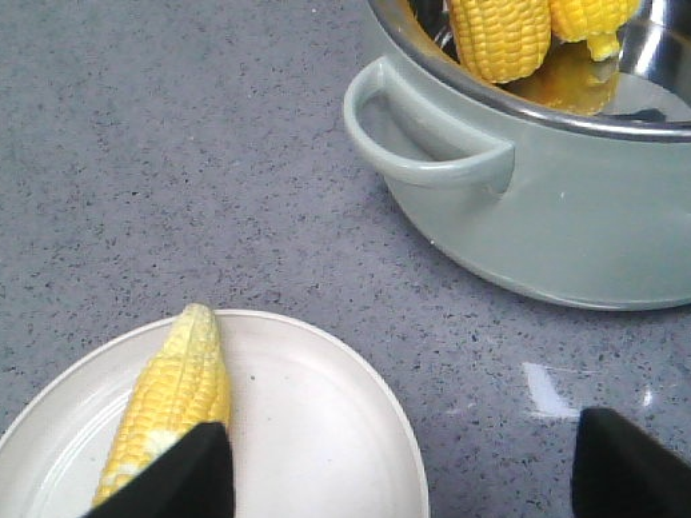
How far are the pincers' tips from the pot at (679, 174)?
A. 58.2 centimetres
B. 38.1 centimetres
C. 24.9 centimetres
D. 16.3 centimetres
D
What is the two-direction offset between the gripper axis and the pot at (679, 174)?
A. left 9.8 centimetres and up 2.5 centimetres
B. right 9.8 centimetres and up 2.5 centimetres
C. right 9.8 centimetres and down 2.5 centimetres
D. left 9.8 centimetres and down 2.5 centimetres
B
